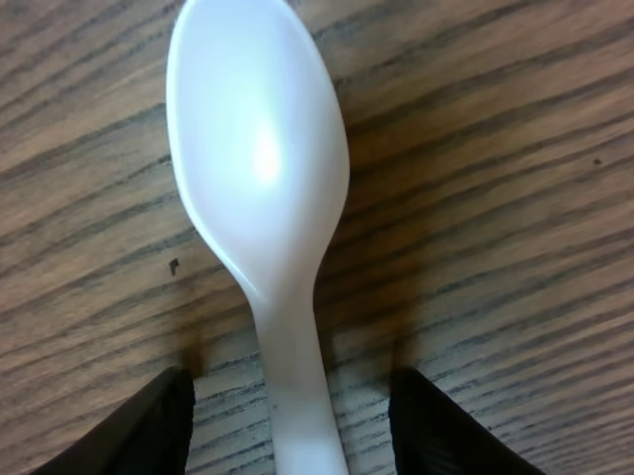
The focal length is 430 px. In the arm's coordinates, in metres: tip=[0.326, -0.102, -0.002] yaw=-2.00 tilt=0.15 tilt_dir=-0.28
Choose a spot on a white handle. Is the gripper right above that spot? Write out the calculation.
White handle: pixel (304, 428)
Going straight down, the gripper lands at: (283, 392)
Error right in the picture: about 0.004 m
Error up in the picture: about -0.007 m
Picture right, in the arm's axes = (cos(yaw), sin(yaw)) = (cos(-2.00), sin(-2.00)) = (-0.416, -0.909)
Picture up, in the arm's axes = (-sin(yaw), cos(yaw)) = (0.909, -0.416)
Move = error right * picture right + error up * picture up = 0.004 * (-0.416, -0.909) + (-0.007) * (0.909, -0.416) = (-0.008, -0.001) m
Goal = tip + move = (0.326, -0.102) + (-0.008, -0.001) = (0.318, -0.103) m
Length of the move = sqrt((-0.008)^2 + (-0.001)^2) = 0.008 m
Lined up (within 0.02 m)? 0.008 < 0.02, so yes
